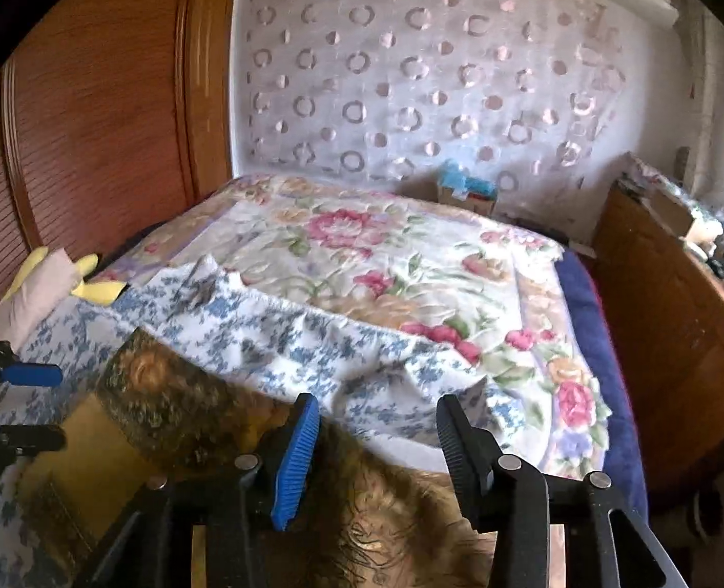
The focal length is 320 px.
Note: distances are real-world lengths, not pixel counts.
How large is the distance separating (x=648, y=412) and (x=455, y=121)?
1669 millimetres

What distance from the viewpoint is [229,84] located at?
5.182ft

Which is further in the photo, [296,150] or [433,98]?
[296,150]

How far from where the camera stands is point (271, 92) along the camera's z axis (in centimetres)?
159.2

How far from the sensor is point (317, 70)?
146.6 centimetres

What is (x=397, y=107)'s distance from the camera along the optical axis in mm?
1520

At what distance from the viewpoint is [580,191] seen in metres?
1.48

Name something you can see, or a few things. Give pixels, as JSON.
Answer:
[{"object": "small box", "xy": [467, 188]}, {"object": "pink-flowered quilt", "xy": [380, 260]}, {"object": "folded pale cloth", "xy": [36, 290]}]

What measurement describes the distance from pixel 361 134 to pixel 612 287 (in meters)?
1.61

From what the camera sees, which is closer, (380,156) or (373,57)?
(373,57)

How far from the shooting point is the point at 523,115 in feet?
4.46

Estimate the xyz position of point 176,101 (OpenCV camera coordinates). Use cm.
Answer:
(-64.4, -67.7, 81.5)

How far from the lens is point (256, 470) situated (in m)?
0.07

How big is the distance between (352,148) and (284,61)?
2.315 feet

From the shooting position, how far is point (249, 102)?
5.415 ft

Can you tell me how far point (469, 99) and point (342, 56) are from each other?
0.72 m

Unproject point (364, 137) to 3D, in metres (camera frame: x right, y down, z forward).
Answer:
(0.001, -0.893, 1.667)

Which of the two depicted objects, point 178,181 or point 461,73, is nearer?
point 178,181
